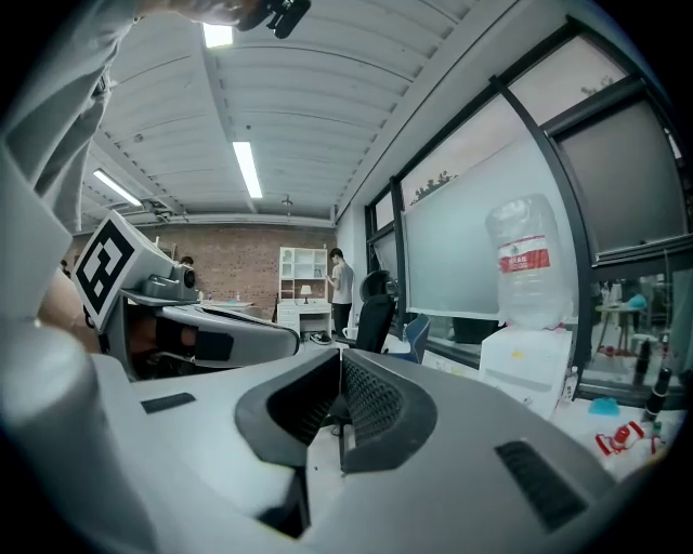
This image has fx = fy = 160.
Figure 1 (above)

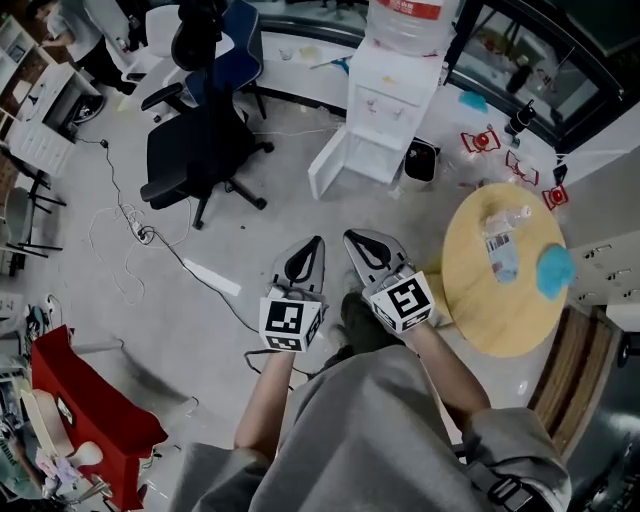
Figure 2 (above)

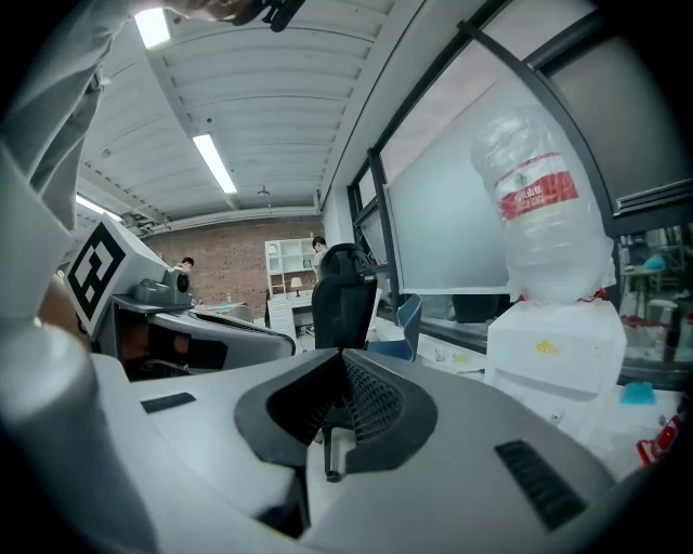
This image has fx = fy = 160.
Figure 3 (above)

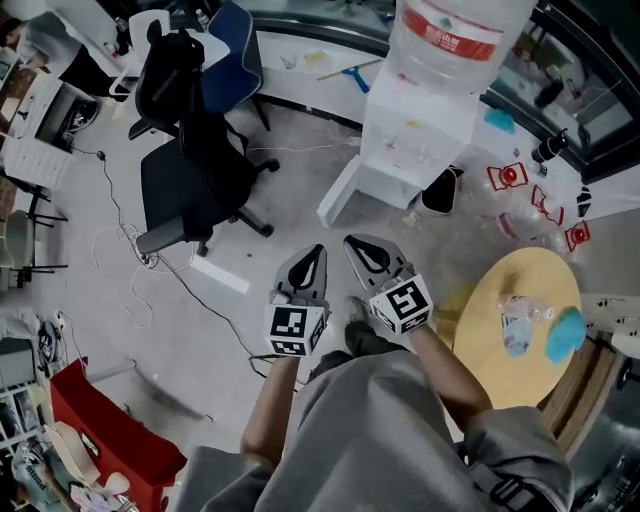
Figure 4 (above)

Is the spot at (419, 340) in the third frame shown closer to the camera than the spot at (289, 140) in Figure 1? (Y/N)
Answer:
Y
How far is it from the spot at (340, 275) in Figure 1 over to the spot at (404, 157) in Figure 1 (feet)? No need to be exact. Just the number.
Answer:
6
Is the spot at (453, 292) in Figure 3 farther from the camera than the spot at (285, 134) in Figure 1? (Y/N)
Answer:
N
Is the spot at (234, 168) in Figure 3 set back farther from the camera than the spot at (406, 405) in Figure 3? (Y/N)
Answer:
Y
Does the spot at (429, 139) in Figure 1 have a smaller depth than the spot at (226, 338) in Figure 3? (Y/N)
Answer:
N
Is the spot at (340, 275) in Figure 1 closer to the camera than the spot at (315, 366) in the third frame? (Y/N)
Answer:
N
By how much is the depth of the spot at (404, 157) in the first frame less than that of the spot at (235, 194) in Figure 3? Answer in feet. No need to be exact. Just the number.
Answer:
3
